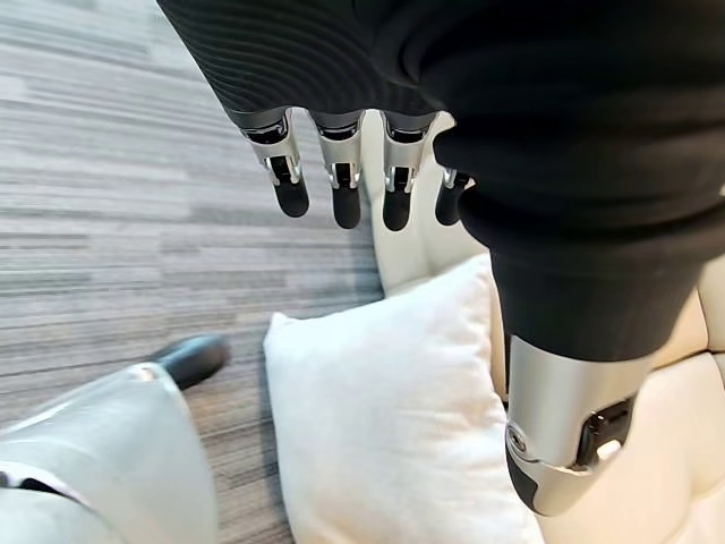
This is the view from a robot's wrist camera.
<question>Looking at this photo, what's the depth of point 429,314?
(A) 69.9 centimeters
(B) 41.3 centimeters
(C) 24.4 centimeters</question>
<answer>B</answer>
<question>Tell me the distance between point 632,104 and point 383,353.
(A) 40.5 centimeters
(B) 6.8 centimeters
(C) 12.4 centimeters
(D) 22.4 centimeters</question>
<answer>A</answer>
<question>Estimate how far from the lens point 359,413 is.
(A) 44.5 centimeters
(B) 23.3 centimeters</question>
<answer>A</answer>
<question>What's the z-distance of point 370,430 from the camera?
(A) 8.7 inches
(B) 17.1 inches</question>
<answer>B</answer>
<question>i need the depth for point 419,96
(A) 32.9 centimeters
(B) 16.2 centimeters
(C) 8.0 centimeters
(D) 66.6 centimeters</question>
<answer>C</answer>
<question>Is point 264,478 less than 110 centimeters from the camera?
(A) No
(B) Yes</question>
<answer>B</answer>
